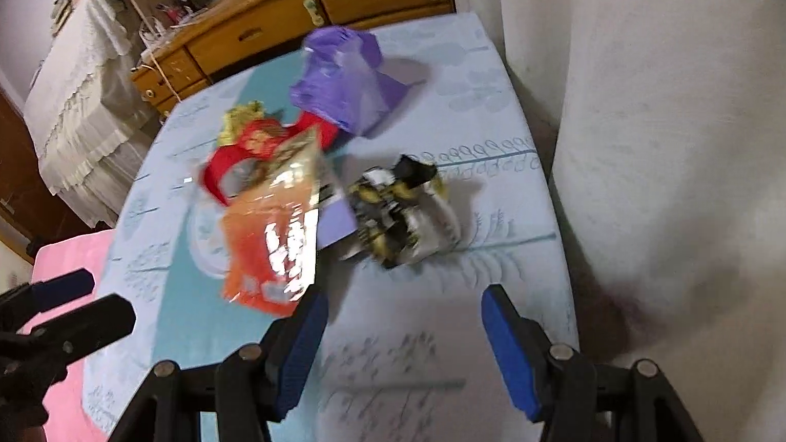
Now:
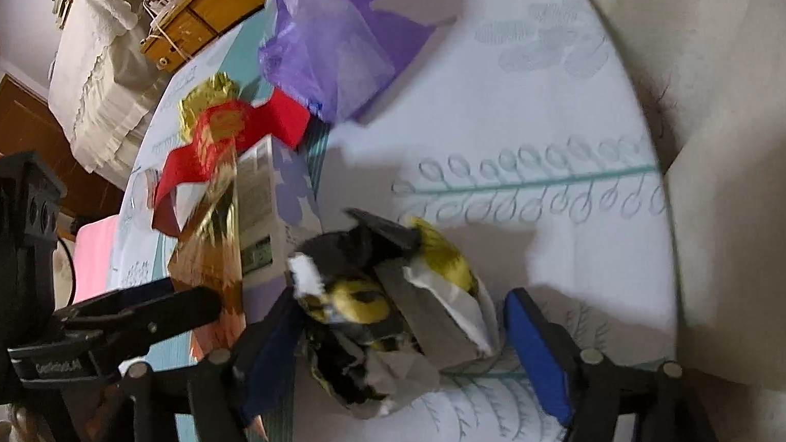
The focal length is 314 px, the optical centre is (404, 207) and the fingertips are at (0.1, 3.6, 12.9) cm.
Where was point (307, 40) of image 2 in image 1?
[338, 85]
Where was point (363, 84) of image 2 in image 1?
[371, 115]
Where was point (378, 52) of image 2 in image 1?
[381, 96]
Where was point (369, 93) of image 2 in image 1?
[374, 121]
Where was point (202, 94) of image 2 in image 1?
[244, 112]
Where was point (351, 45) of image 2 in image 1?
[368, 91]
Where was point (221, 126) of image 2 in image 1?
[271, 131]
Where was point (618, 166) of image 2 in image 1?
[512, 150]
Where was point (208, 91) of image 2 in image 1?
[249, 111]
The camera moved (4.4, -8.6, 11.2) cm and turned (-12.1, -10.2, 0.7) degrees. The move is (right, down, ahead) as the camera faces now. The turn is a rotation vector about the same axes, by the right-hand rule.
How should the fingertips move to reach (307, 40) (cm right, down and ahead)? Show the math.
In image 1: (338, 85)
Lens distortion: too large to triangulate
Depth by eye ≈ 14.9 cm
Right of the camera ≈ -5.3 cm
Down from the camera ≈ -9.2 cm
Offset = (right, down, depth) - fingertips = (-5.3, -9.2, 14.9) - (0.1, 3.6, 12.9) = (-5.4, -12.8, 2.0) cm
Between the fingers? no
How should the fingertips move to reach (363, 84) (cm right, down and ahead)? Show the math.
In image 1: (371, 115)
Lens distortion: small
With the camera's turn undone = (371, 115) rotated by (12.1, 10.2, -0.7) degrees = (425, 37)
Disparity in x = 425 - 363 = 62 px
Pixels from centre = 425 - 404 = 21 px
Depth = (focal length * move right - pixels from centre * move ahead) / disparity = (314 * 4.4 - 21 * 11.2) / 62 = (1381.6 - 235.2) / 62 = 1146.4 / 62 = 18.5 cm
Right of the camera ≈ -2.6 cm
Down from the camera ≈ -7.7 cm
Offset = (right, down, depth) - fingertips = (-2.6, -7.7, 18.5) - (0.1, 3.6, 12.9) = (-2.7, -11.3, 5.6) cm
Between the fingers? no
